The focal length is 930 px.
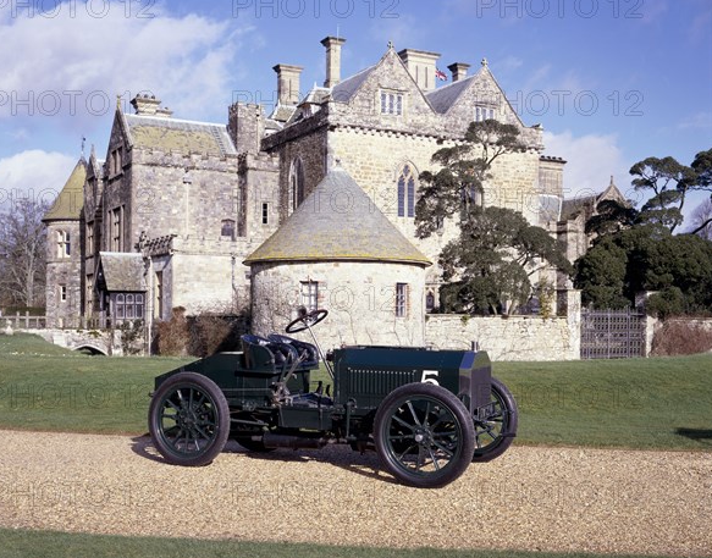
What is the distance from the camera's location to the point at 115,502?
955 centimetres

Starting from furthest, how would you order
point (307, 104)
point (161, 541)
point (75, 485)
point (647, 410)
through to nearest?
point (307, 104) > point (647, 410) > point (75, 485) > point (161, 541)

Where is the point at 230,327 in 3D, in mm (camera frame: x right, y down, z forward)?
(-4704, 1826, 34607)

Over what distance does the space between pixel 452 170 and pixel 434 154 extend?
2.11 meters

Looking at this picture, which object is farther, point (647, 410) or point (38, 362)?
point (38, 362)

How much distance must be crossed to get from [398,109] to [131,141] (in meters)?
12.1

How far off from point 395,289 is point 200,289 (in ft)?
42.0

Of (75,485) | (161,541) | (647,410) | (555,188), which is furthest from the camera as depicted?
(555,188)

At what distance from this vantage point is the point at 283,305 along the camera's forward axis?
86.4 feet

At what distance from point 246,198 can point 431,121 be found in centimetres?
908

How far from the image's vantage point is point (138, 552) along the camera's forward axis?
7.77 m

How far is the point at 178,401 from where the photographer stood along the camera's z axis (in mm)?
11571

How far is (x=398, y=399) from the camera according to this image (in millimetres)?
10185

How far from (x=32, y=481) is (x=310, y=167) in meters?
29.2

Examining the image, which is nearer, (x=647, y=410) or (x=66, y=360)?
(x=647, y=410)

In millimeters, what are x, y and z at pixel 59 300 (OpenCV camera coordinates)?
(-15224, 1127, 47432)

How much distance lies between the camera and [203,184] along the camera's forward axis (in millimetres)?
42054

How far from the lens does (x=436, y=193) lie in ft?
123

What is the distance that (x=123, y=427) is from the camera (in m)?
15.0

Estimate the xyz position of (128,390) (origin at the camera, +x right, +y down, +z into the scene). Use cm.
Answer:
(-462, 226, 1883)

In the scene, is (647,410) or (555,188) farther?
(555,188)

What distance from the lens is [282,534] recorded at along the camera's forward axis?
8447 mm

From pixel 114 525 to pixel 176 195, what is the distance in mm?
33992
